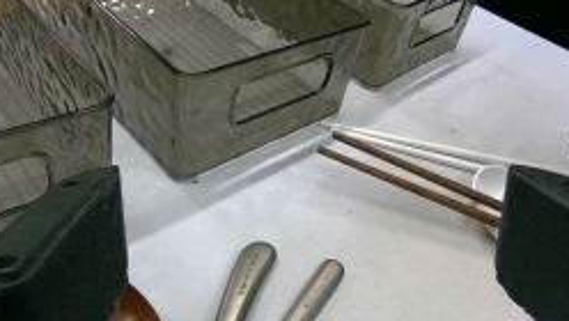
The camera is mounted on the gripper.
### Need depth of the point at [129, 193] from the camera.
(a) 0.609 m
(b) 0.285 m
b

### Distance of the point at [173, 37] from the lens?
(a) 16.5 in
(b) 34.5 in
a

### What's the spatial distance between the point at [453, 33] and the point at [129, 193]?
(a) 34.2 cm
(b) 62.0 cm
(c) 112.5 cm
a

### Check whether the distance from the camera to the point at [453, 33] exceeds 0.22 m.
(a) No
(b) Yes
b

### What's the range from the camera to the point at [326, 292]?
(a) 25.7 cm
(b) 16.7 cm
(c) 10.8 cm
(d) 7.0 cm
a

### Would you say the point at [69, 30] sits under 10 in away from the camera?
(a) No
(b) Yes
a

